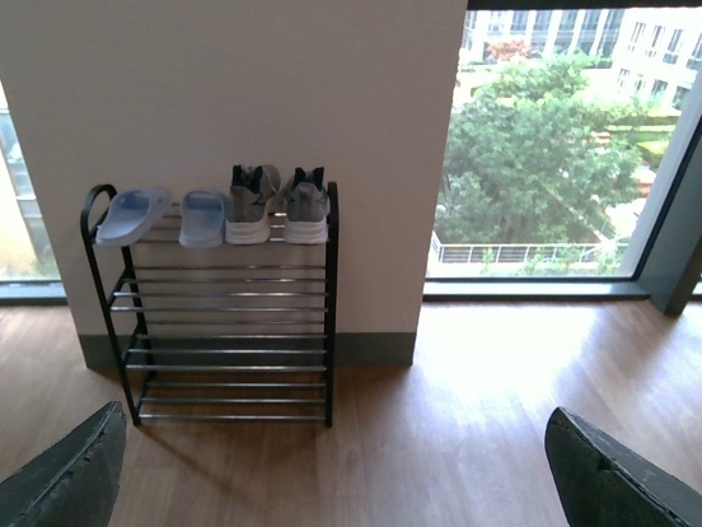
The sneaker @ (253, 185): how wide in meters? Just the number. 0.072
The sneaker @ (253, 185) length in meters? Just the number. 0.146
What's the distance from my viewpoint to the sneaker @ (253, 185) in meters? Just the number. 0.945
